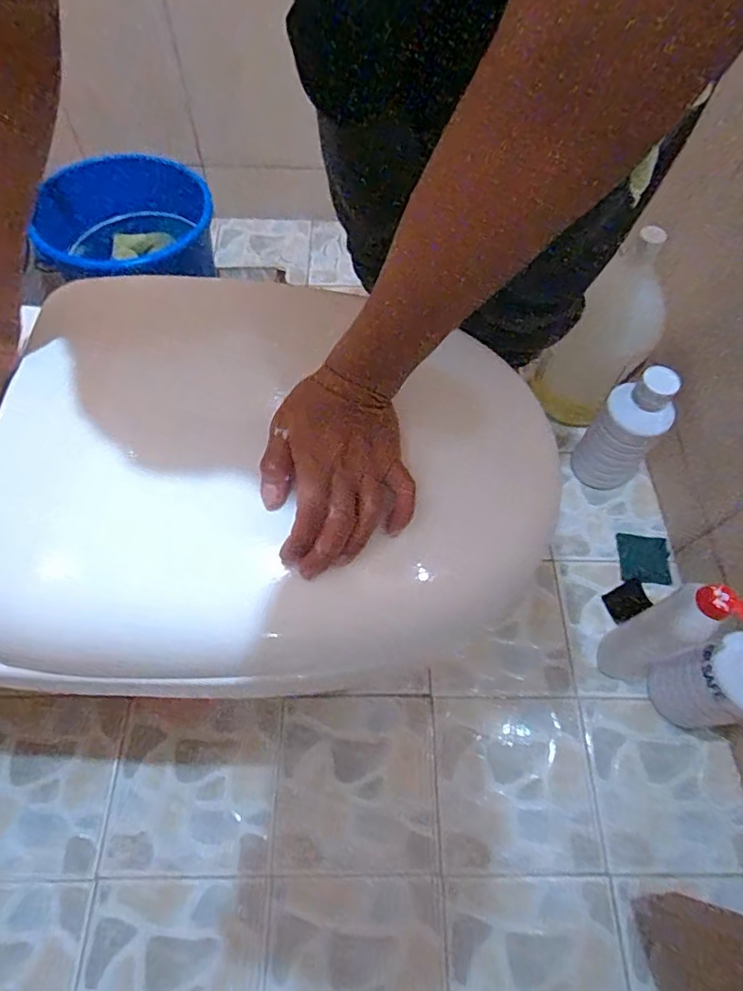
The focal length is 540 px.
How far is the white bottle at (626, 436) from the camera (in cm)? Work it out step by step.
Edges: (671, 369), (583, 485)
True size: about 20.5 cm
Size in pixels = sqrt((671 - 583)^2 + (485 - 369)^2) = 146 px
Depth = focal length * true size / size in pixels = 540 * 20.5 / 146 = 75.8 cm
